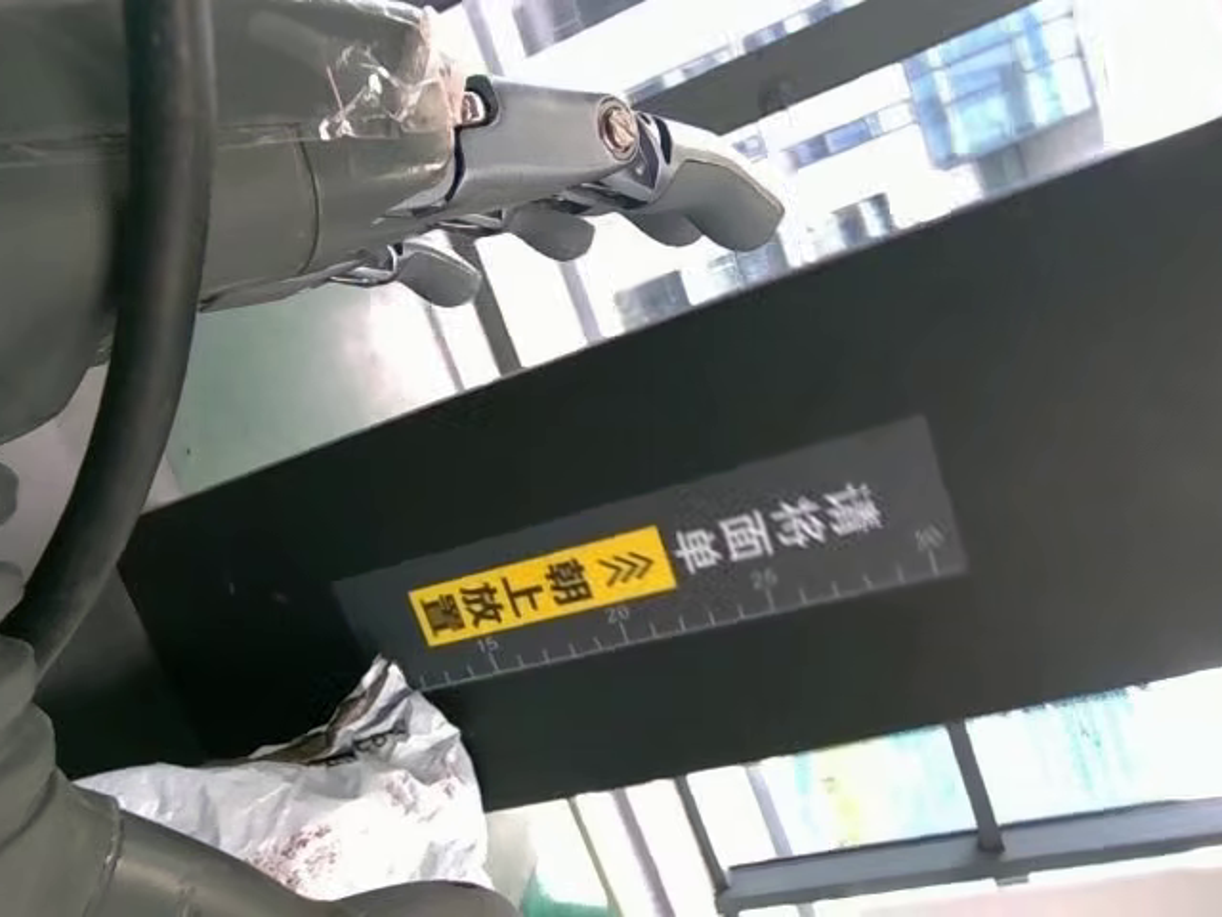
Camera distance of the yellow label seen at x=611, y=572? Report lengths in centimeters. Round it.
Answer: 26 cm
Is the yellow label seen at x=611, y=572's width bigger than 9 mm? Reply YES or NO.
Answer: YES
